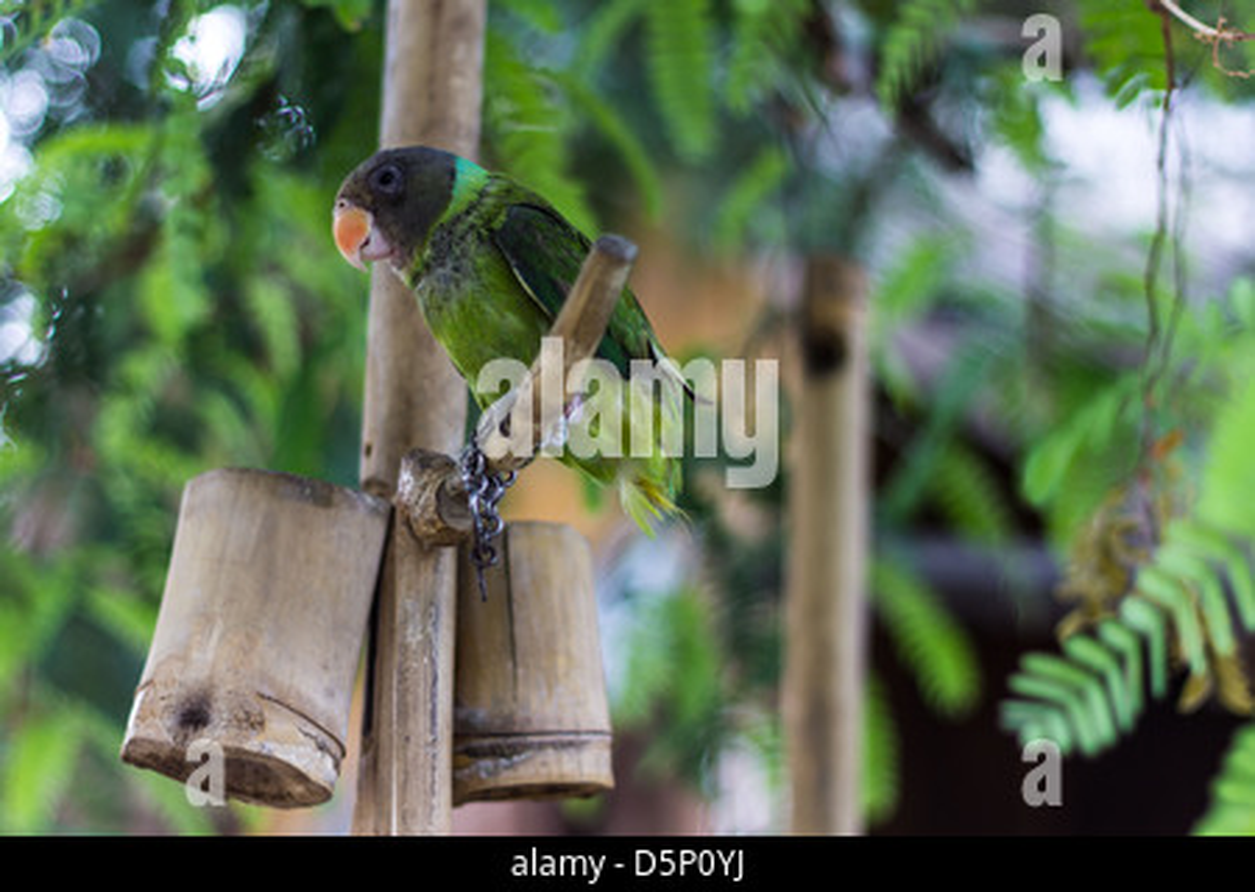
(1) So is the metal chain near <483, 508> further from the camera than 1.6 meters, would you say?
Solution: No
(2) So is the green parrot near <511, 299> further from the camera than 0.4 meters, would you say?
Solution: Yes
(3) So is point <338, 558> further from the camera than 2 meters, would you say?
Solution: No
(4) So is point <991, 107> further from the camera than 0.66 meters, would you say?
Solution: Yes
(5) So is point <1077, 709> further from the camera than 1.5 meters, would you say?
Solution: No
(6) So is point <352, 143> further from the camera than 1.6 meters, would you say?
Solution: No
